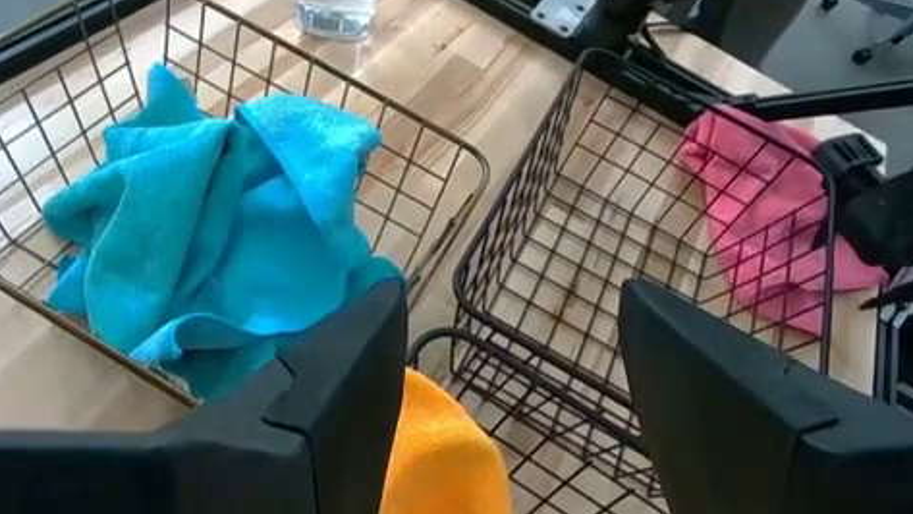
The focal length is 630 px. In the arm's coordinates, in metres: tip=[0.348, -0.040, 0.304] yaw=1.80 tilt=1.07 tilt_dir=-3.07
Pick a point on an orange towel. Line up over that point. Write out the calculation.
Orange towel: pixel (444, 470)
Where the gripper would land: below the image
Error right in the image: about 0.028 m
Error up in the image: about 0.025 m
Image right, in the arm's axes = (cos(yaw), sin(yaw)) = (cos(1.80), sin(1.80)) = (-0.227, 0.974)
Image up, in the arm's axes = (-sin(yaw), cos(yaw)) = (-0.974, -0.227)
Move = error right * image right + error up * image up = 0.028 * (-0.227, 0.974) + 0.025 * (-0.974, -0.227) = (-0.031, 0.022) m
Target = tip + move = (0.348, -0.040) + (-0.031, 0.022) = (0.317, -0.018) m
Distance to move = sqrt((-0.031)^2 + 0.022^2) = 0.038 m
Already lined up (within 0.02 m)? 0.038 >= 0.02, so no
